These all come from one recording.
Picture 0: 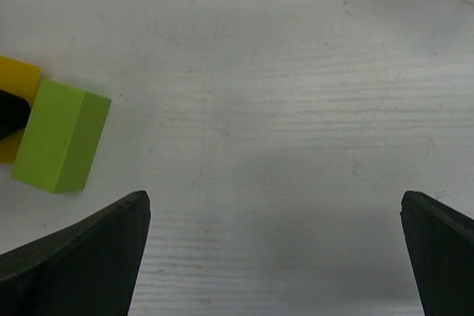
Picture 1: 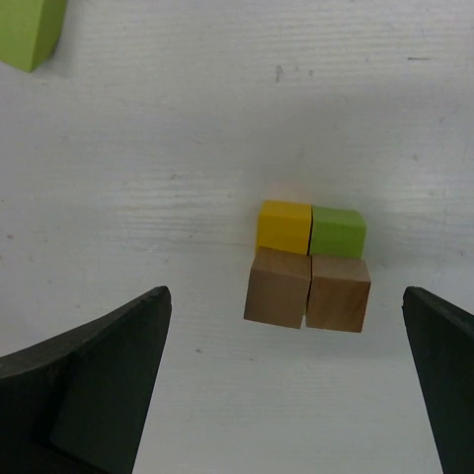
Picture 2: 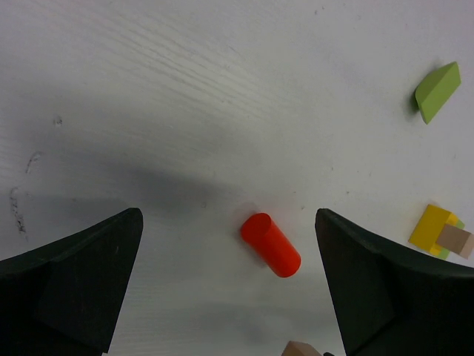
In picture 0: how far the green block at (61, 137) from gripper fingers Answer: 10.8 centimetres.
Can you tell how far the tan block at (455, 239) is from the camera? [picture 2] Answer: 29.9 centimetres.
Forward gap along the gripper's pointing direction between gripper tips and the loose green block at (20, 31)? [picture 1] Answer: 8.6 centimetres.
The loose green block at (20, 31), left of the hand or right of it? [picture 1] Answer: Left.
